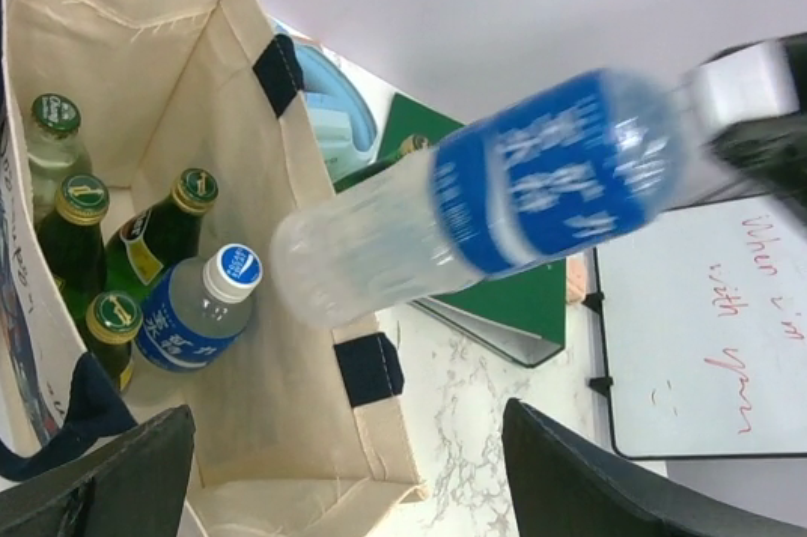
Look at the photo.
Q1. Would the canvas bag located at [178, 72] be cut away before the middle if you cropped the photo bit by bit from its right side?
A1. no

Q2. If the green bottle cap located at [57, 115] were pushed to the left in the image, would it end up nearer the photo's centre?
A2. no

Q3. If the camera were level and pointing due north, would the green bottle cap located at [57, 115] be toward the west or east?
A3. west

Q4. Of the two sideways gaps around the canvas bag located at [178, 72], is the gap to the left border the smaller one?
A4. yes

